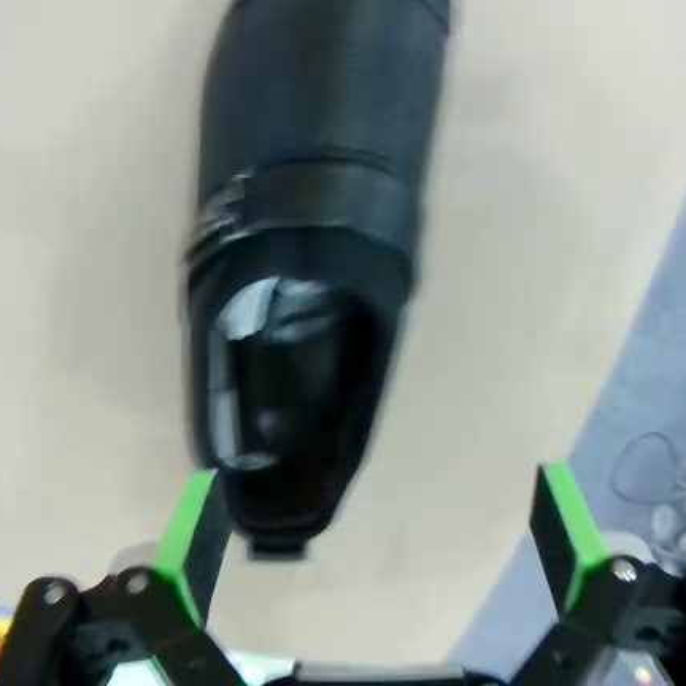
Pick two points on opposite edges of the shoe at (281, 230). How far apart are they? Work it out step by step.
Actual size ~ 7.2 cm
Opposite edges: (194, 219), (416, 249)
Size in the image = sqrt((416 - 194)**2 + (249 - 219)**2) = 224 px
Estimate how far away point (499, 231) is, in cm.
27.2
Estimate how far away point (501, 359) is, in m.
0.298
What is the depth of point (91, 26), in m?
0.203
